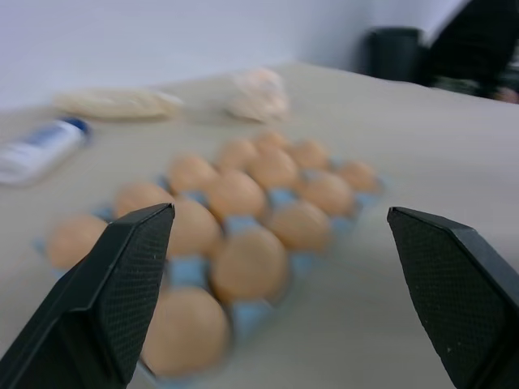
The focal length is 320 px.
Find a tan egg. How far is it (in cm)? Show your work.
Pixel: (73, 239)
Endpoints: (54, 267), (89, 215)
Apparent span = √((89 - 54)² + (267 - 215)²) = 63 px
Physical span ≈ 3.7 cm
Depth = focal length × physical span / apparent span = 320 × 3.7 / 63 = 18.8 cm
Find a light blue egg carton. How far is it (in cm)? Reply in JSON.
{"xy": [188, 271], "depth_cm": 17.8}
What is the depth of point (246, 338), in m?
0.17
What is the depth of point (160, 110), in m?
0.51
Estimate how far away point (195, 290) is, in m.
0.17
